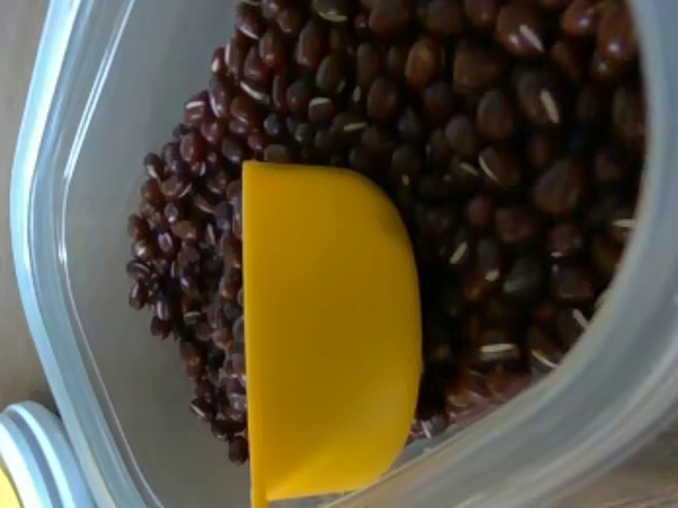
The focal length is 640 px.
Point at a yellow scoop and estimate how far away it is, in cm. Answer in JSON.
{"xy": [331, 288], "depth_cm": 10.1}
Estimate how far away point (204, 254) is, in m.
0.159
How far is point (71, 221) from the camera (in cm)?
16.8
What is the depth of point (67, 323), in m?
0.172
